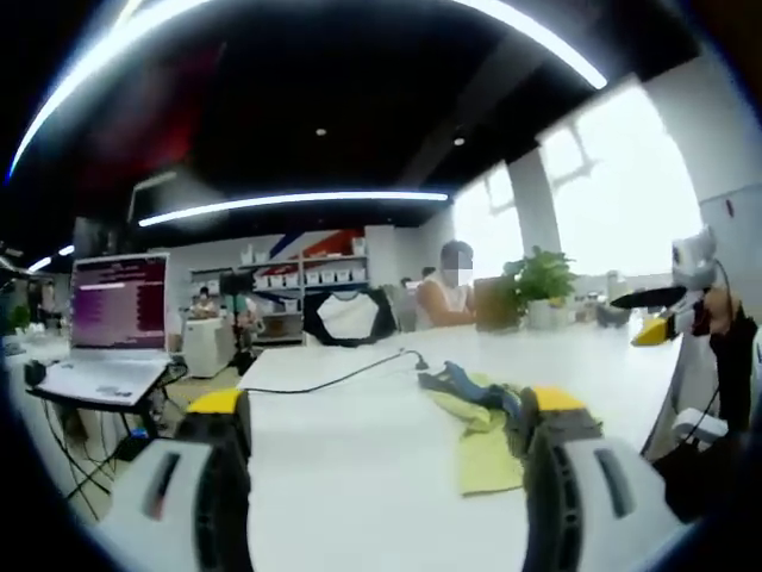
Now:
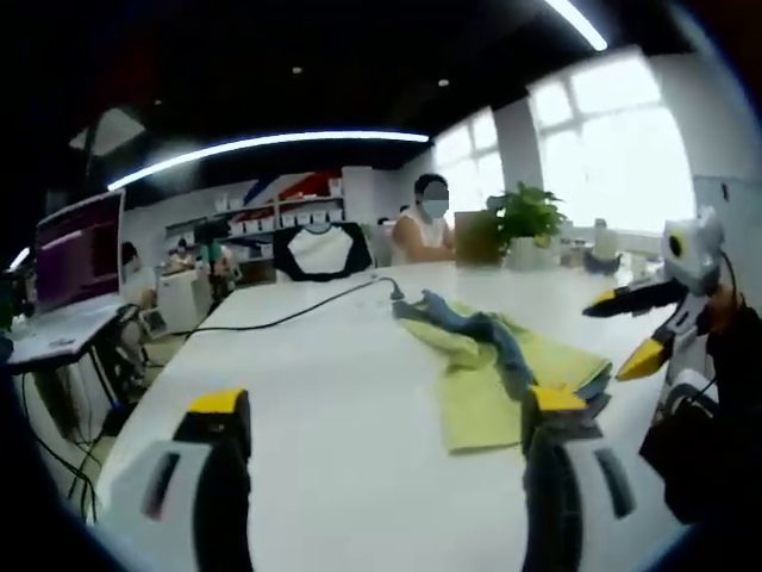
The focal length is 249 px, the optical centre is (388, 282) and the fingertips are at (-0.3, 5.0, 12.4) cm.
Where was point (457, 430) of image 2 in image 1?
[467, 478]
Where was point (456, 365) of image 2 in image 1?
[471, 430]
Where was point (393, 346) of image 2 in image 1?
[417, 414]
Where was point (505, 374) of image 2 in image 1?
[511, 436]
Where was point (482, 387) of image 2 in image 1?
[491, 447]
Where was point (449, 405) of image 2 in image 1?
[463, 461]
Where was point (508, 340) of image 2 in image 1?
[516, 408]
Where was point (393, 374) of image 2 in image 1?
[418, 439]
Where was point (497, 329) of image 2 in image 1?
[506, 400]
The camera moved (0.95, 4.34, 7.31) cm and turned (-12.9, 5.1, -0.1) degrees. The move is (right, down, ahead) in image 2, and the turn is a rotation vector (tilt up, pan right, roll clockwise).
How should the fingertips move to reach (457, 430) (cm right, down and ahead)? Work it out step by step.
Match in image 1: (467, 478)
Lens distortion: too large to triangulate
Depth by eye ≈ 18.6 cm
Right of the camera ≈ 6.1 cm
Down from the camera ≈ 13.1 cm
From the fingertips = (right, down, depth) - fingertips = (6.1, 13.1, 18.6) - (-0.3, 5.0, 12.4) = (6.4, 8.1, 6.2) cm
Between the fingers? no
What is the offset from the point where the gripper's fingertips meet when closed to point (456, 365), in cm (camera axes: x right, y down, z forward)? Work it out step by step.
Match in image 1: (471, 430)
Lens distortion: too large to triangulate
Depth by eye ≈ 28.4 cm
Right of the camera ≈ 8.4 cm
Down from the camera ≈ 10.1 cm
From the fingertips = (right, down, depth) - fingertips = (8.4, 10.1, 28.4) - (-0.3, 5.0, 12.4) = (8.7, 5.1, 16.0) cm
Between the fingers? no
